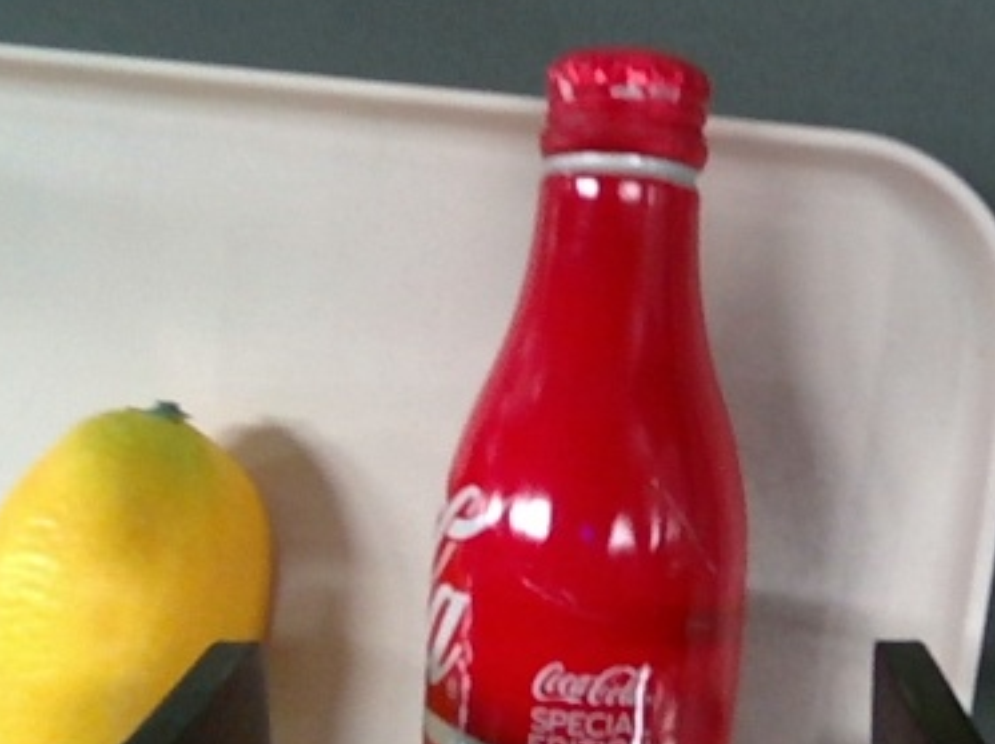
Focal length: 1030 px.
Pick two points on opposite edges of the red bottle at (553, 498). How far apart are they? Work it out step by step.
Real span ≈ 4.8 cm
Endpoints: (446, 491), (746, 513)
Span in the image = √((746 − 446)² + (513 − 491)²) = 301 px
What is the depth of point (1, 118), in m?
0.246
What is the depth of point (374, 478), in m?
0.216
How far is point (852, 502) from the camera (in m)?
0.195
